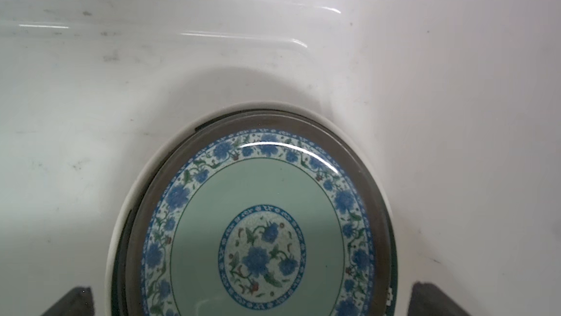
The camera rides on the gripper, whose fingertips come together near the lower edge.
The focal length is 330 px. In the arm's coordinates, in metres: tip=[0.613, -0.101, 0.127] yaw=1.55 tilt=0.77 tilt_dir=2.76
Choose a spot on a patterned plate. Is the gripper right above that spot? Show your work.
Patterned plate: pixel (259, 258)
Where the gripper would land: (201, 256)
Gap right in the image ≈ 0.034 m
Gap up in the image ≈ -0.002 m
Image right, in the arm's axes = (cos(yaw), sin(yaw)) = (cos(1.55), sin(1.55)) = (0.021, 1.000)
Image up, in the arm's axes = (-sin(yaw), cos(yaw)) = (-1.000, 0.021)
Move = gap right * image right + gap up * image up = 0.034 * (0.021, 1.000) + (-0.002) * (-1.000, 0.021) = (0.003, 0.034) m
New position = tip + move = (0.613, -0.101) + (0.003, 0.034) = (0.616, -0.067) m
Length of the move = sqrt(0.003^2 + 0.034^2) = 0.034 m
Lined up (within 0.02 m)? 0.034 >= 0.02, so no
